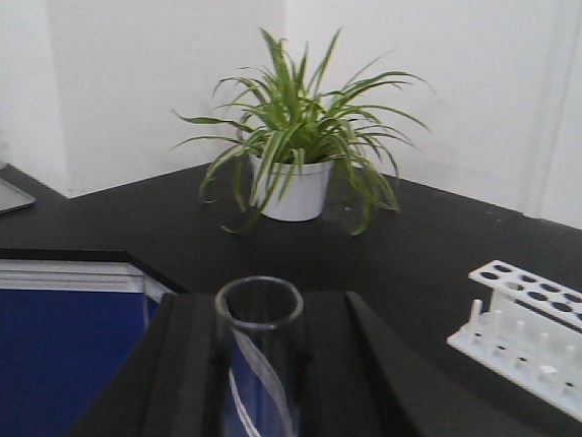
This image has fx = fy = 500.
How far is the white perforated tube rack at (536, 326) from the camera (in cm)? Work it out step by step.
True span ≈ 13.3 cm
Endpoints: (507, 378), (561, 285)
Span in pixels = sqrt((561 - 507)^2 + (378 - 285)^2) = 108 px
Depth = focal length * true span / span in pixels = 500 * 13.3 / 108 = 61.6 cm
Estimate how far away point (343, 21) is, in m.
1.30
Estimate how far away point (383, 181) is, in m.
1.10
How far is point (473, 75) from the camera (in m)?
1.11
